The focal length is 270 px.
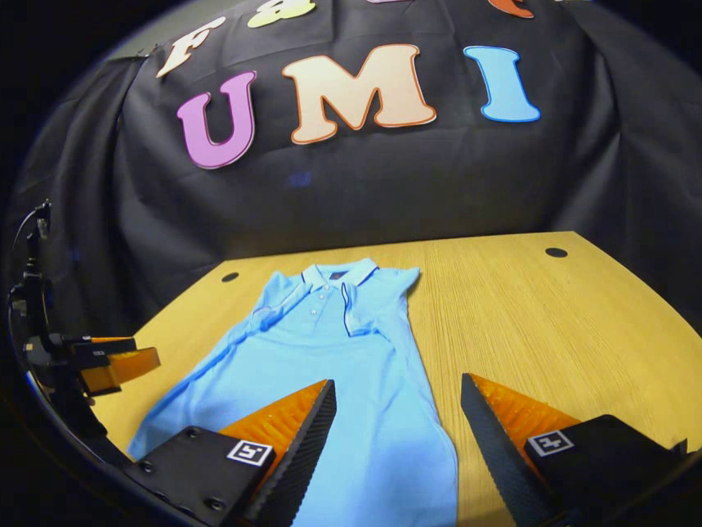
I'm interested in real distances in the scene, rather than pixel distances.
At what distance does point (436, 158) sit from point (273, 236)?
505mm

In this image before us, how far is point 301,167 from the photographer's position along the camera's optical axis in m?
0.616

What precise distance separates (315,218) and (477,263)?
16.86 inches

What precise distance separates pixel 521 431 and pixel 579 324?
32.3 centimetres

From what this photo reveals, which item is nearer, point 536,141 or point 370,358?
point 370,358

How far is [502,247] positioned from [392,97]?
48.7 cm

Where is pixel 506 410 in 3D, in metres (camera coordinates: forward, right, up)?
(0.084, 0.066, -0.075)

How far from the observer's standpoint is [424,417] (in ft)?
0.719

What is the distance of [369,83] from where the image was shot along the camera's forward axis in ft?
1.604

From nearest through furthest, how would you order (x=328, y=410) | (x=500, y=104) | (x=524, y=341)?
(x=328, y=410) → (x=524, y=341) → (x=500, y=104)

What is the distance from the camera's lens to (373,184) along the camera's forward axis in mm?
614

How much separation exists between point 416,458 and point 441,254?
47.6 centimetres

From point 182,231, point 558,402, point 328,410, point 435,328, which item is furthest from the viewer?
point 182,231

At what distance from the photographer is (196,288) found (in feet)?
2.213

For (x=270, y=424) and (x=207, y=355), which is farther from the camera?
(x=207, y=355)

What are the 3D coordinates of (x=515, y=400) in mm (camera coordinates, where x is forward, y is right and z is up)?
(89, 75, -74)

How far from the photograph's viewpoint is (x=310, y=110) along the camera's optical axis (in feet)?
1.748

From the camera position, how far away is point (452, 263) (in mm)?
514

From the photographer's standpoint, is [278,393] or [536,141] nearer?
[278,393]

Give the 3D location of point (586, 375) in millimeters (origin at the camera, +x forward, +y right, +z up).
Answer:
(183, 267, -150)

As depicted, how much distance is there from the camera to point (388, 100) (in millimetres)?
505

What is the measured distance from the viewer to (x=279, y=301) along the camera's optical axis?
0.491 metres

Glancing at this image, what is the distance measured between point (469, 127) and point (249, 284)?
69.0cm
